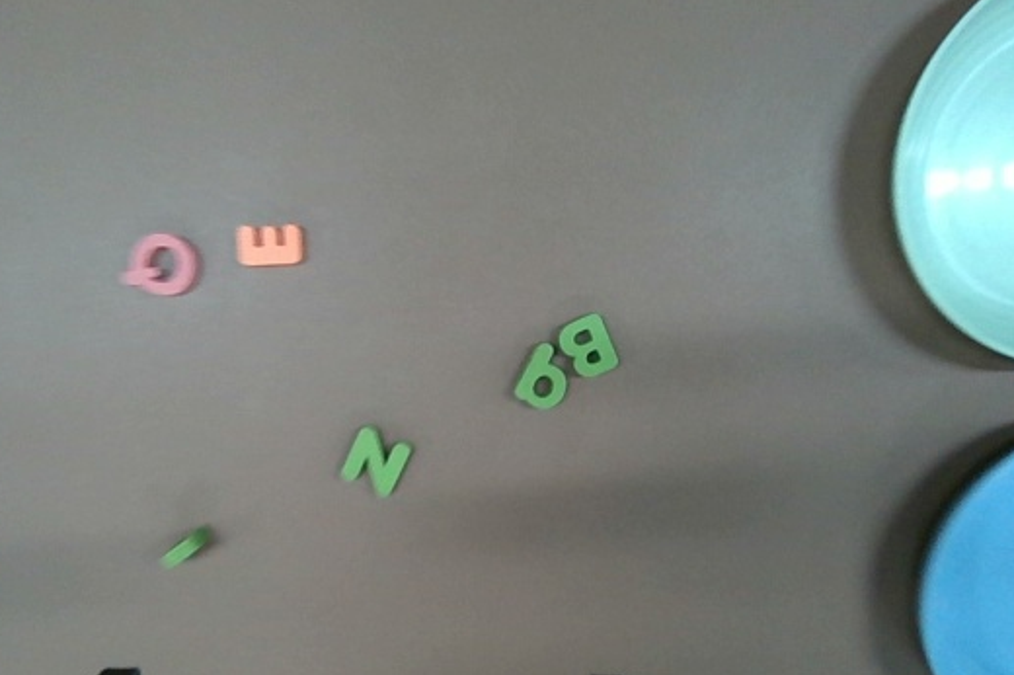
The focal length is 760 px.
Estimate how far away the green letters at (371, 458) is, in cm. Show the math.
Real span ≈ 3.2 cm
Edge pixels: (349, 448), (402, 473)
Apparent span = √((402 - 349)² + (473 - 448)²) = 59 px
Distance = focal length × real span / apparent span = 760 × 3.2 / 59 = 41.2 cm
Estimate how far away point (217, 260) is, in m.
0.41
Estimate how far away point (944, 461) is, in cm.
41.2
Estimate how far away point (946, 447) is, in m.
0.41
